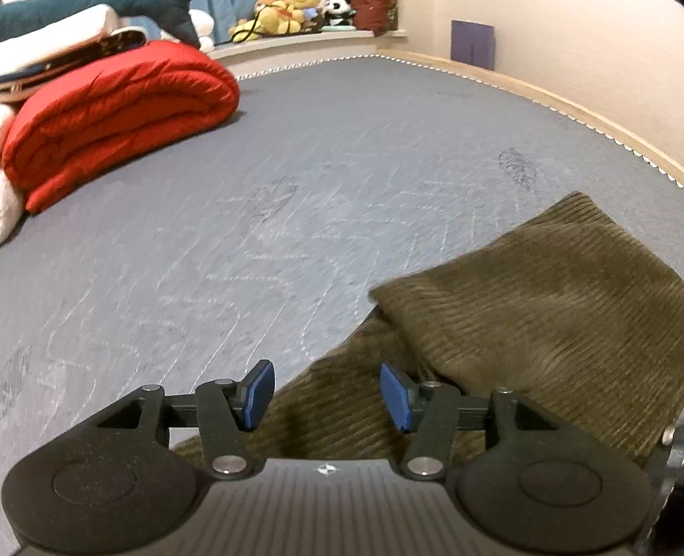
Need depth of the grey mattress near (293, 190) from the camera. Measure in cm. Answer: 43
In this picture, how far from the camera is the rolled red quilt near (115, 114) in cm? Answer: 51
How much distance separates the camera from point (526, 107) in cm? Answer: 76
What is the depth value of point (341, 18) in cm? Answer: 125
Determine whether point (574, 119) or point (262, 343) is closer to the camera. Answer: point (262, 343)
